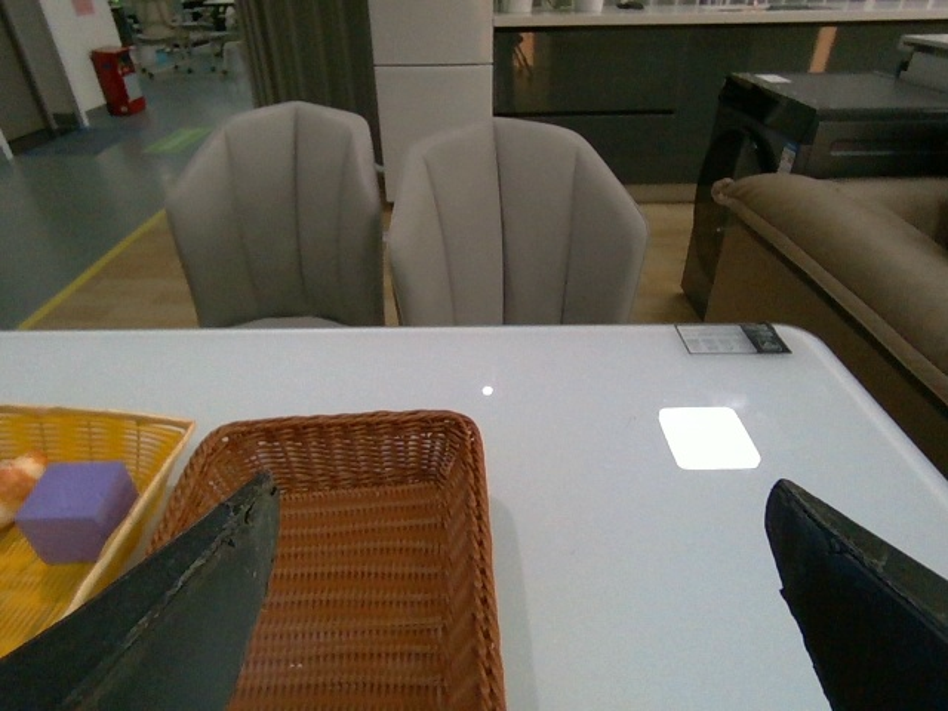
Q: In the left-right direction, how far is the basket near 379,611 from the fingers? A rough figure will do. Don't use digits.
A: Left seventy-nine millimetres.
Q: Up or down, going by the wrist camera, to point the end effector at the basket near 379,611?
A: Down.
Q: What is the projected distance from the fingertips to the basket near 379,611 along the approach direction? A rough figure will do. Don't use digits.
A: Two hundred eight millimetres.
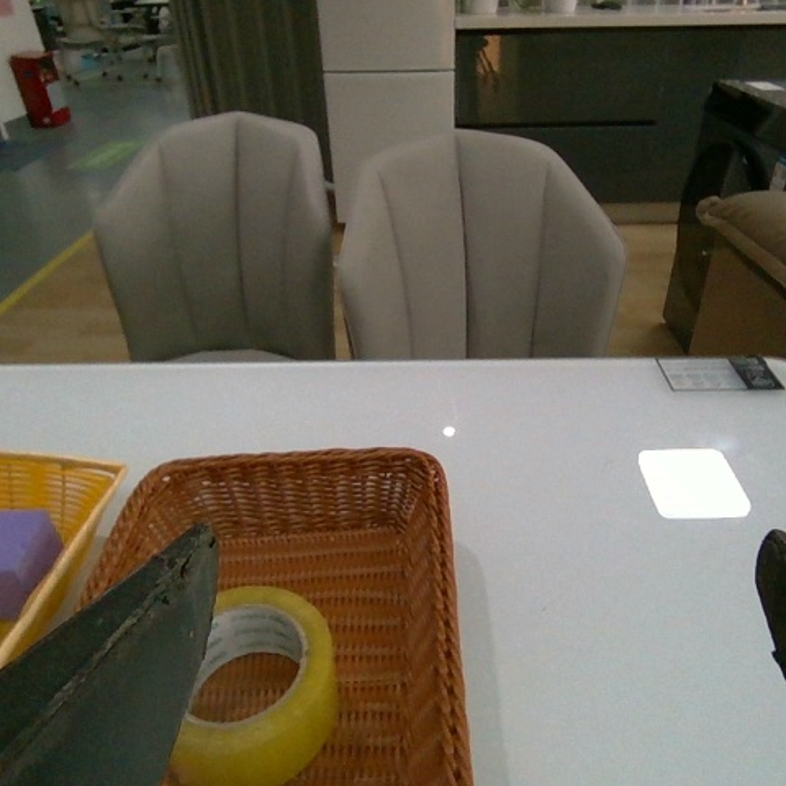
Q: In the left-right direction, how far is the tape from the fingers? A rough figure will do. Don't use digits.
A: Left one hundred one millimetres.
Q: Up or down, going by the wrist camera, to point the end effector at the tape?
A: Down.
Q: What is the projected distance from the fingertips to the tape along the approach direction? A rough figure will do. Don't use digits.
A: One hundred thirty-five millimetres.
